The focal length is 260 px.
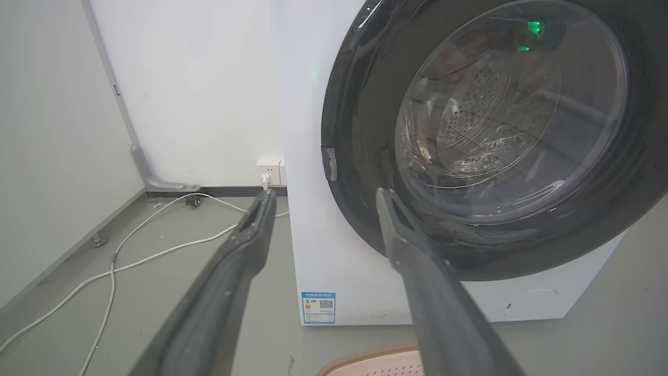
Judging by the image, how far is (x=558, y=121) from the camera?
38.2 cm

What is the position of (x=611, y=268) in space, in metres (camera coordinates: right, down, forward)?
(0.847, 0.270, 0.722)

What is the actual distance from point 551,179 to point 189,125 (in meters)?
1.10

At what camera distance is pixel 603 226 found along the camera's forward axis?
1.219ft

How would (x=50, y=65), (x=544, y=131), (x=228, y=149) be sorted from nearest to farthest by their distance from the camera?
(x=544, y=131) < (x=50, y=65) < (x=228, y=149)

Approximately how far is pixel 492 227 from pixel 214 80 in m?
0.94

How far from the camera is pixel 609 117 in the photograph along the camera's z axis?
33.1cm

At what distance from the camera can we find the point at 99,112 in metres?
0.84

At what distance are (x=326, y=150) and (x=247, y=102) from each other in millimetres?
731

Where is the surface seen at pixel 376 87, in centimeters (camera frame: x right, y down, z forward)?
(5.2, -11.0, 30.3)

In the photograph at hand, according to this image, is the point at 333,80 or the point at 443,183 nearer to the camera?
the point at 333,80

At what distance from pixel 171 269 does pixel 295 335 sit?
47.7 centimetres

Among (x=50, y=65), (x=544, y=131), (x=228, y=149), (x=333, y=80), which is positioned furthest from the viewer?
(x=228, y=149)

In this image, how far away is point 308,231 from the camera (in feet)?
1.45

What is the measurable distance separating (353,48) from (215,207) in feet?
3.35

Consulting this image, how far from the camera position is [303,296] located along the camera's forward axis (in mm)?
533

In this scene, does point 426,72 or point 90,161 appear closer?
point 426,72

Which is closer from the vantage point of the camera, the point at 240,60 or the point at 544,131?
the point at 544,131

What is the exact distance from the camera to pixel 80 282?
753 mm

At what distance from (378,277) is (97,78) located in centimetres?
107.3

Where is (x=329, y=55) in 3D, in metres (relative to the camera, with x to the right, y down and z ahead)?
(-0.003, -0.148, 0.302)

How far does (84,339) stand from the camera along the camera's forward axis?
595mm

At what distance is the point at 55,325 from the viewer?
62.5cm
